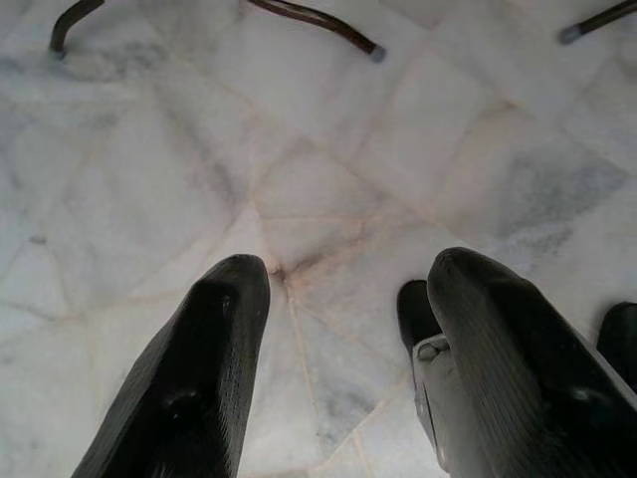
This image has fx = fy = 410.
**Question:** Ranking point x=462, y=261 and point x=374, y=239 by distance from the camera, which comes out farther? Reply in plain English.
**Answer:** From the camera's viewpoint, the farther of point x=462, y=261 and point x=374, y=239 is point x=374, y=239.

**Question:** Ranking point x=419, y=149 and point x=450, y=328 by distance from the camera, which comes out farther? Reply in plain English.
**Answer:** From the camera's viewpoint, the farther of point x=419, y=149 and point x=450, y=328 is point x=419, y=149.

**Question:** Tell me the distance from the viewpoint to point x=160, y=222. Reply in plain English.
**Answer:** Seen from the camera, point x=160, y=222 lies at a depth of 739mm.

